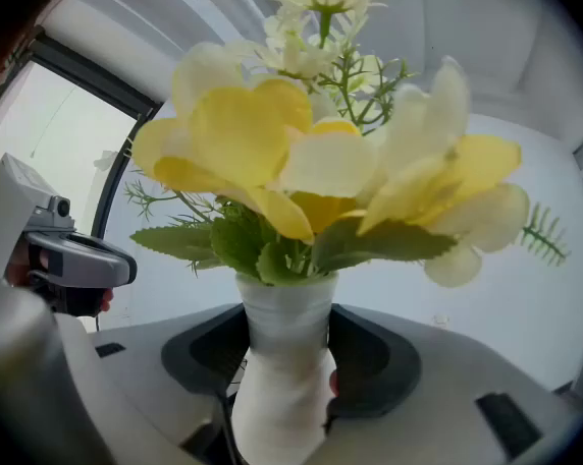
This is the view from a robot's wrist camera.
The photo places the white ribbed vase at (283, 320) at a depth of 5.6 centimeters.
The estimated depth of the point at (372, 277) from the camera is 81.8 centimeters.
Of the point at (370, 337) and the point at (408, 285), the more distant from the viewpoint is the point at (408, 285).
Of the point at (387, 289) and the point at (204, 281), the one nearer the lens is the point at (204, 281).
Measured from the camera, the point at (173, 201) is 60.3 centimeters away.
